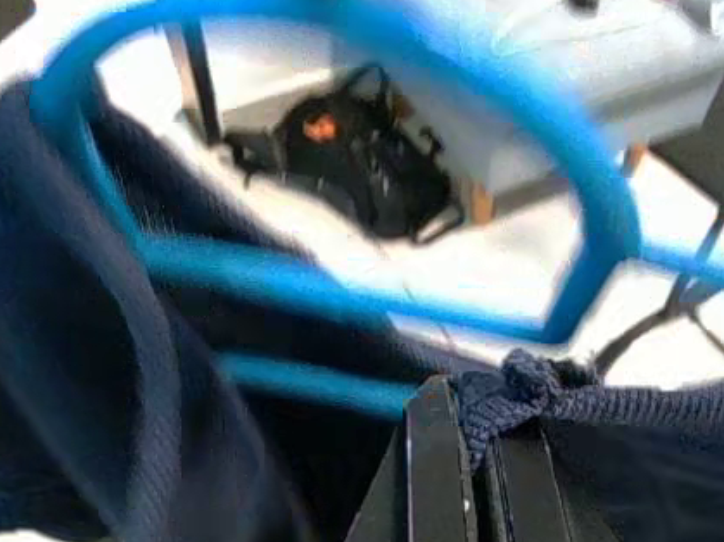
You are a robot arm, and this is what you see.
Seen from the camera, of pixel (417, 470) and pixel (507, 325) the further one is pixel (507, 325).
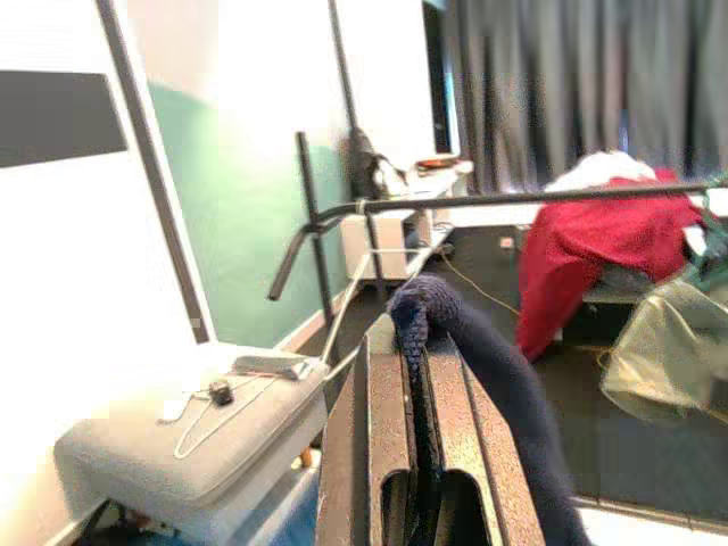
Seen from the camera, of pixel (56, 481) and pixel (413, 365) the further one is pixel (56, 481).
